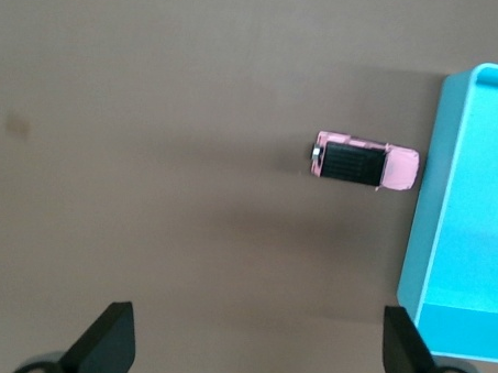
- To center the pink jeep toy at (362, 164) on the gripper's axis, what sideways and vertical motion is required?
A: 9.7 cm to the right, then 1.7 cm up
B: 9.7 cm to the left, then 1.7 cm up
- A
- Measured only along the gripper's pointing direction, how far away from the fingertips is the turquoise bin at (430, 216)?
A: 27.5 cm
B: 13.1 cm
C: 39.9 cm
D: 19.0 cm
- A
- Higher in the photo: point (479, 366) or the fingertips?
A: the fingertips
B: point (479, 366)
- A
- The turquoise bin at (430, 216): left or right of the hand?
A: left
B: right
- B
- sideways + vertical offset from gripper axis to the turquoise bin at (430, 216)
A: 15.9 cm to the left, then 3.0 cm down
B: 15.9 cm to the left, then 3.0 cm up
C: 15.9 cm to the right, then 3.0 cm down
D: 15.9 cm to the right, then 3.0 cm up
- C
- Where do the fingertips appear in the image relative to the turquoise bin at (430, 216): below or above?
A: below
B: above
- A
